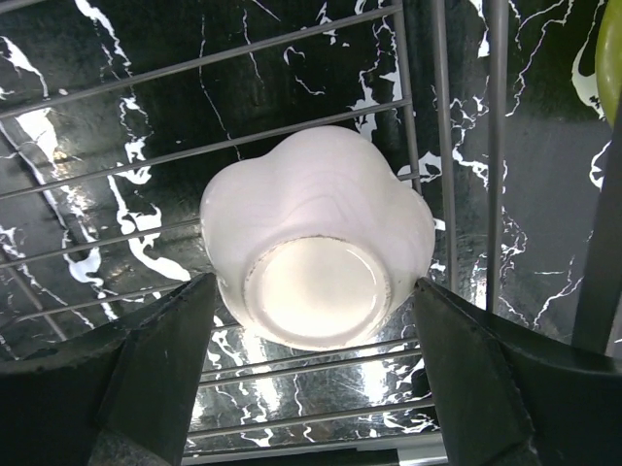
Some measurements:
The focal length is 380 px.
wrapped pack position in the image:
can't see any wrapped pack
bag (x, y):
not visible
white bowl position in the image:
315,252
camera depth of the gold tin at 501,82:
no gold tin in view
